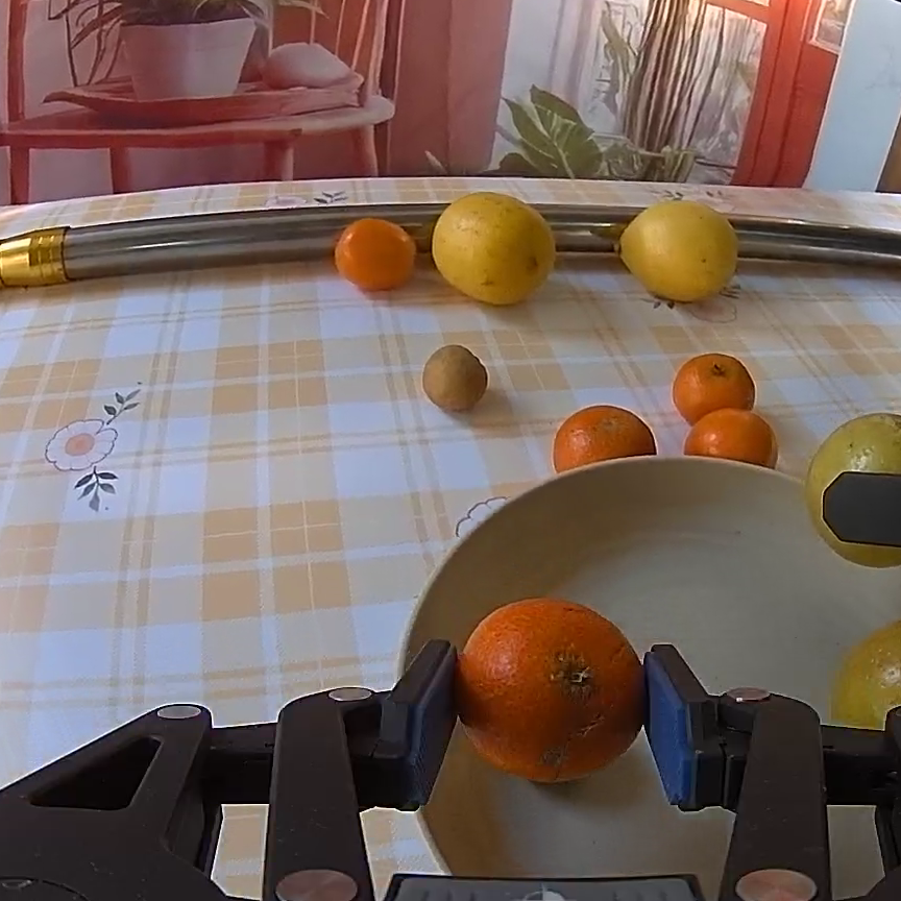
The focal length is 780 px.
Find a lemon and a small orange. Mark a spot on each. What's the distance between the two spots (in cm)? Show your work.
Lemon: pixel (493, 242), depth ≈ 35.0 cm
Small orange: pixel (371, 251), depth ≈ 36.5 cm
Offset in the image plane ≈ 6.1 cm
Depth offset = 36.5 − 35.0 = 1.5 cm
Distance = √(offset in the image plane² + depth offset²) = √(6.1² + 1.5²) = 6.3 cm
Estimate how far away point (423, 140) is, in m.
0.774
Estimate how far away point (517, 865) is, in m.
0.179
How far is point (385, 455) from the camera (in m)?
0.293
